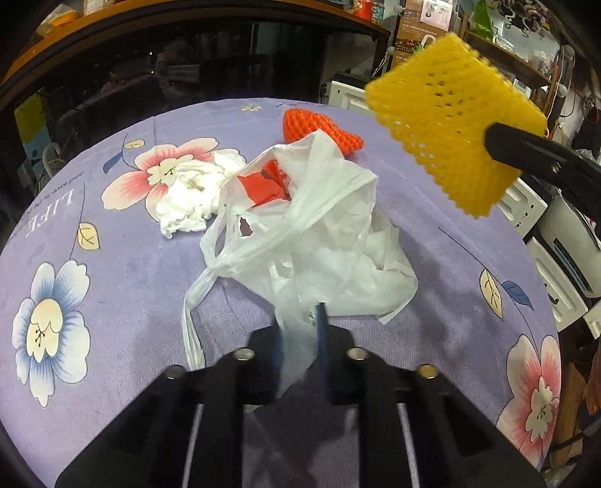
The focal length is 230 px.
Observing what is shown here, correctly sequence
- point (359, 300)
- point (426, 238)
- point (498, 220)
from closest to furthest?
1. point (359, 300)
2. point (426, 238)
3. point (498, 220)

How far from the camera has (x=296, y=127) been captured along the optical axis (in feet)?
0.69

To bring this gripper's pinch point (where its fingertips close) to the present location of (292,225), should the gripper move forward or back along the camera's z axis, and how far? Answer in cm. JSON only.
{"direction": "back", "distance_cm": 2.8}

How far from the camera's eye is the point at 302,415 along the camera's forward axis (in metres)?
0.10

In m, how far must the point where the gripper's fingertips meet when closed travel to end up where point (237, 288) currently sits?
0.04

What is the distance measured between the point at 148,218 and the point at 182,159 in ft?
0.32

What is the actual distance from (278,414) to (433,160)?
6.33 inches

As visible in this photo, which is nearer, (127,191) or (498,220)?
(127,191)

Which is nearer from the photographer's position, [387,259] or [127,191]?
[387,259]

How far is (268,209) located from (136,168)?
22.1 cm

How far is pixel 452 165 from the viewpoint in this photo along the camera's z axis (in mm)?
100

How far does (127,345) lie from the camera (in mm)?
102

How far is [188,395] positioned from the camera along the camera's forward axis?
0.196ft

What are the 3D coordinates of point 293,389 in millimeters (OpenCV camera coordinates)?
(-4, 72, 105)

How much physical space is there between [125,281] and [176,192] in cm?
7.7

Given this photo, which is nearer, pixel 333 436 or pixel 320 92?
pixel 333 436

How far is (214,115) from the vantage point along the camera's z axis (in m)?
0.32

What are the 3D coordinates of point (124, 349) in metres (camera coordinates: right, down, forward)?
(-0.108, 0.060, 0.100)

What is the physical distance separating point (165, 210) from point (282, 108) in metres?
0.30

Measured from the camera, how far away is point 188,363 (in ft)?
0.34

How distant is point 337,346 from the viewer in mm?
87

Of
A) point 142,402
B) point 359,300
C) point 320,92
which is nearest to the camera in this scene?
point 142,402

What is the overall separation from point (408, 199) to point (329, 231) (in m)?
0.15

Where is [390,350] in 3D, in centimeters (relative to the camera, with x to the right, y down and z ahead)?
(5.3, 5.9, 12.2)

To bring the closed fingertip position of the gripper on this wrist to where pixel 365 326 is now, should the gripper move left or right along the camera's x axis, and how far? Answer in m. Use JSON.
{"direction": "right", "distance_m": 0.039}

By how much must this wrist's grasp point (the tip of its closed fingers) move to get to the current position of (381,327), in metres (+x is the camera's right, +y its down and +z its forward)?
(0.050, 0.012, 0.000)

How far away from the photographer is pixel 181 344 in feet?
0.36
